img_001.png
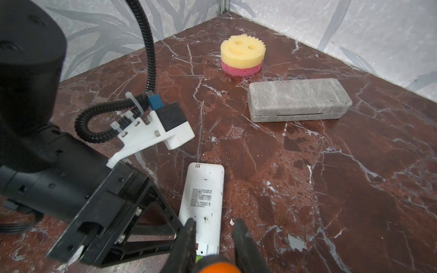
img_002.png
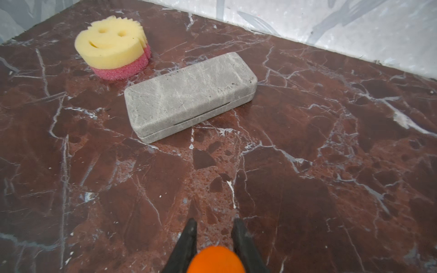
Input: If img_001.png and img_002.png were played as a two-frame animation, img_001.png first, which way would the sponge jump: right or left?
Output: left
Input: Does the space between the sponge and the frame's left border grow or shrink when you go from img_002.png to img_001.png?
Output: grow
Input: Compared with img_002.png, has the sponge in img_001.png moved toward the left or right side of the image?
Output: right
